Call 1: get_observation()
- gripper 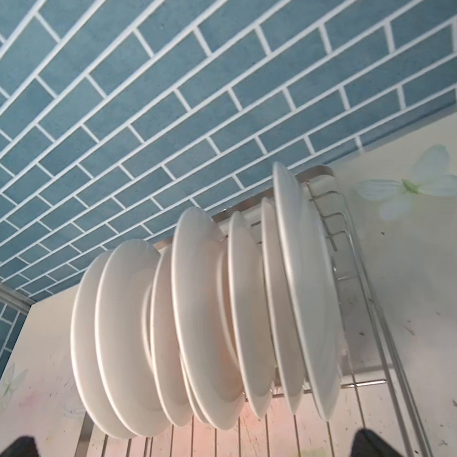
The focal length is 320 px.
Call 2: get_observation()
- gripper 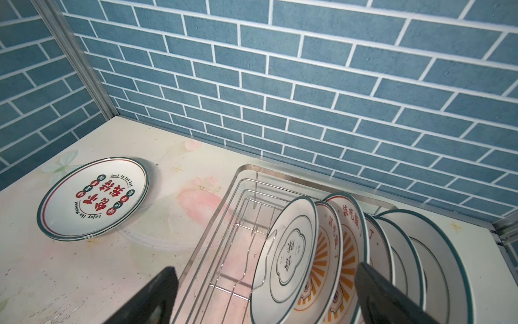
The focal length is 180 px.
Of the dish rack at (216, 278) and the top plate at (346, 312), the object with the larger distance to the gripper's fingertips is the dish rack.
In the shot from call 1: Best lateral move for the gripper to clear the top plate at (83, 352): right.
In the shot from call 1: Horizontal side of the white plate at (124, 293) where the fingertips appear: right
